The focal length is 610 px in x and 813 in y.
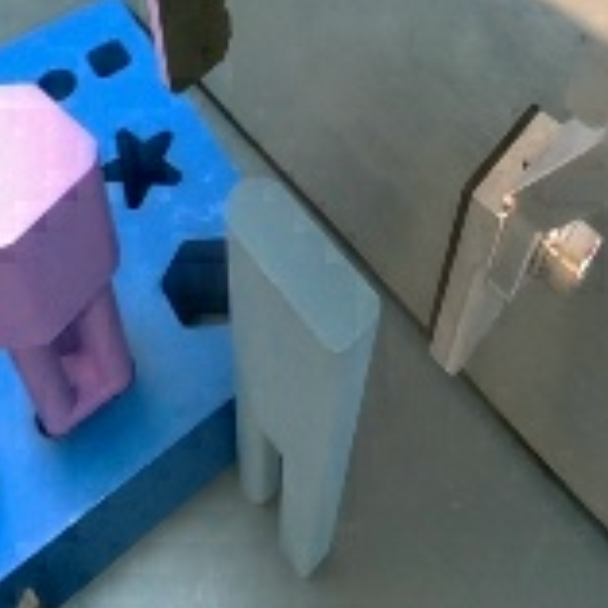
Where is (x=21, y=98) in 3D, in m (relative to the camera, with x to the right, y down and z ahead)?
(-0.092, -0.050, 0.192)

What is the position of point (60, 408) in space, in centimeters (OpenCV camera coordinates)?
(-9.8, 3.2, 24.0)

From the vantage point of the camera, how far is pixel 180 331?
0.907ft

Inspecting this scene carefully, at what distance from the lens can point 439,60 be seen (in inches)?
12.88

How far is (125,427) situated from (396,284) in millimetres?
164

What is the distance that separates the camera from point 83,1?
0.46 m

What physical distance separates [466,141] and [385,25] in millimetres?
71

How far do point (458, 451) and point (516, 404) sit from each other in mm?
34

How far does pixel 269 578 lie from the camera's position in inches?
11.05

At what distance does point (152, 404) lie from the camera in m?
0.26

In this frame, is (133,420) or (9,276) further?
(133,420)

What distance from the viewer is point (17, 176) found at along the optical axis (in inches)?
6.98

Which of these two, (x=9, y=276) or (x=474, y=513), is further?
(x=474, y=513)

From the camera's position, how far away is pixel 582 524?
301 mm

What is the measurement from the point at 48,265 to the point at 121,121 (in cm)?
16.5

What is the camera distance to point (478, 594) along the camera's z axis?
11.17 inches

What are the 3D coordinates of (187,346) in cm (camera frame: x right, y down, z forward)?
(-5.3, 1.4, 27.3)

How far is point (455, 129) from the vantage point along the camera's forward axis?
1.064ft

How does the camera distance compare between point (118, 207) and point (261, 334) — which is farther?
point (118, 207)

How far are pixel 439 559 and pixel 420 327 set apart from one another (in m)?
0.10

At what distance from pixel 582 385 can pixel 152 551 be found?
0.21 m

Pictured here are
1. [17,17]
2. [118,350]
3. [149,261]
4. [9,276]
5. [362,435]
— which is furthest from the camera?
[17,17]

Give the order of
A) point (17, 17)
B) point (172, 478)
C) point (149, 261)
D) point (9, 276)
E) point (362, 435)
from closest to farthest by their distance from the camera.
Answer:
point (9, 276)
point (172, 478)
point (149, 261)
point (362, 435)
point (17, 17)
